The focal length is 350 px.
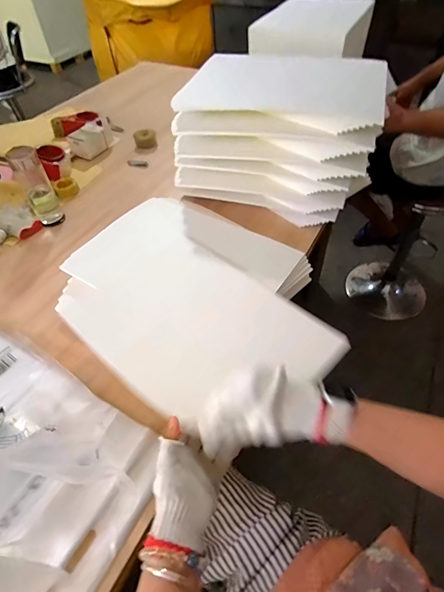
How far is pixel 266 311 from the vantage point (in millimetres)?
619

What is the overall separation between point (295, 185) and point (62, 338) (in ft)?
1.96

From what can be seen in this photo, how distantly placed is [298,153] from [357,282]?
1339mm

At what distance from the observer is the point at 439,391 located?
1.77m

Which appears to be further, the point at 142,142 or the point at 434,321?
the point at 434,321

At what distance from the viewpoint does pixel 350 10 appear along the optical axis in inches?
51.98

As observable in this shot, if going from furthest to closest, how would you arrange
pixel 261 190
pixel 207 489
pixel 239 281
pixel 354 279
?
pixel 354 279, pixel 261 190, pixel 239 281, pixel 207 489

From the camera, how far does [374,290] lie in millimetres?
1777

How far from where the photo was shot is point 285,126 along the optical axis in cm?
73.0

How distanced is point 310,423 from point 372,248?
5.401ft

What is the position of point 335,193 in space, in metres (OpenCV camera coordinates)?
(0.251, -0.228, 0.766)

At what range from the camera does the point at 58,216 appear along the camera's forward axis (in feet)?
3.14

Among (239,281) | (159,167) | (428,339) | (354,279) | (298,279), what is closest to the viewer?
(239,281)

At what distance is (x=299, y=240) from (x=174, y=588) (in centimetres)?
74.0

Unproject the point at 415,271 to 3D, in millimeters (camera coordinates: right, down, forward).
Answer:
(1027, -131, 1840)

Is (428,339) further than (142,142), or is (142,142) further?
(428,339)

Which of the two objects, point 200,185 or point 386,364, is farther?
point 386,364

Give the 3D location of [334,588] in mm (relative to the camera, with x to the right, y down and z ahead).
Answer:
(137, 355, 420)

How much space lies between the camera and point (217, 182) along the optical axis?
887mm

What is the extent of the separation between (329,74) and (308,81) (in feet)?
0.16

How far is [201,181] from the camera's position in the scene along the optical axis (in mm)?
899

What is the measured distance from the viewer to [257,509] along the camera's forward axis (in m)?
0.53

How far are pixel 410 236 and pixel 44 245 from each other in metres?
1.58
